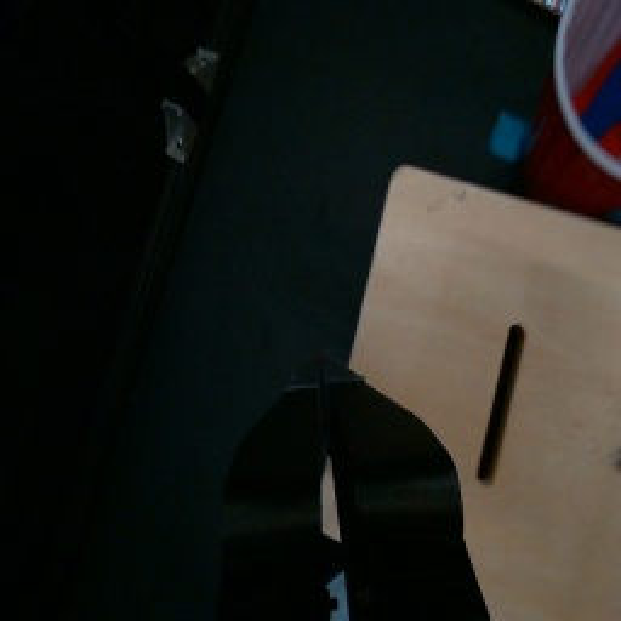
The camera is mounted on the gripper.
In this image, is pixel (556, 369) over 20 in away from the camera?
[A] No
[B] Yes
A
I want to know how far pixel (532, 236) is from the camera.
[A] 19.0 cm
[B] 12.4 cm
A
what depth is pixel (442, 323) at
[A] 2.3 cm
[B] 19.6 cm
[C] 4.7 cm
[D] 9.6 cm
B
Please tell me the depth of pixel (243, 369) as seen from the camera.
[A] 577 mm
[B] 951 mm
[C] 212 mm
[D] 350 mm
D
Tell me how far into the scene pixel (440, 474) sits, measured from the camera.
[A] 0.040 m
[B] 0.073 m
B
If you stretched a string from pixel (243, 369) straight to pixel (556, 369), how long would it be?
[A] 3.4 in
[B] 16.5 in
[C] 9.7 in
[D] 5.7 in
C
